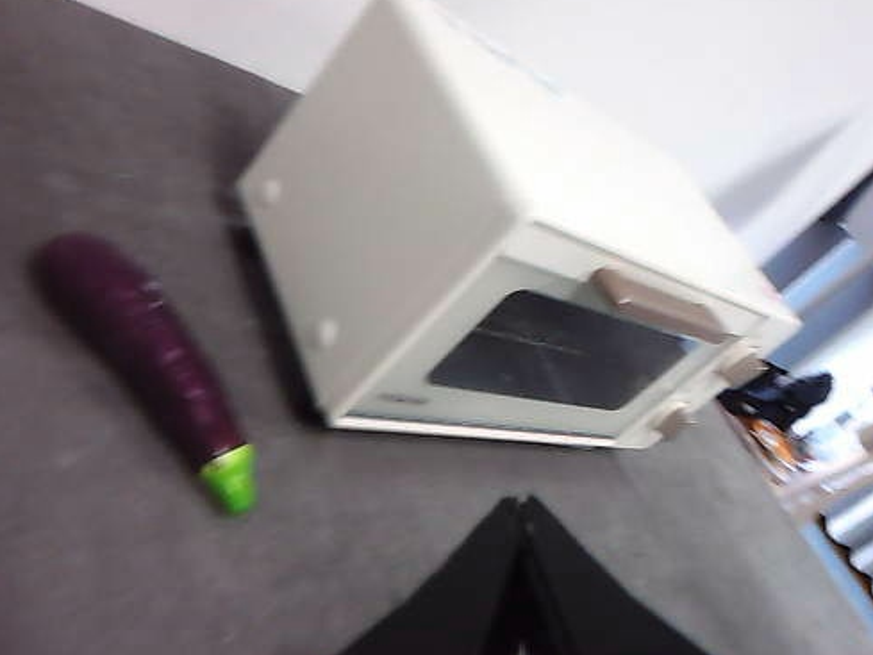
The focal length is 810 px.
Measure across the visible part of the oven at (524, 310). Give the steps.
Actual size ≈ 37.7 cm
Endpoints: (269, 139), (677, 413)
Apparent size = √((677 − 269)² + (413 − 139)²) = 491 px
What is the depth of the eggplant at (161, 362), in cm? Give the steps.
Actual size ≈ 4.0 cm
Endpoints: (129, 390), (192, 337)
Apparent size = √((192 − 129)² + (390 − 337)²) = 82 px
Distance from the camera = focal length × actual size ÷ apparent size = 810 × 4.0 ÷ 82 = 39.5 cm
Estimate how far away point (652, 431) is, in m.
0.70
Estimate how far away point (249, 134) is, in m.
0.67
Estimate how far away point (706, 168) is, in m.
1.24
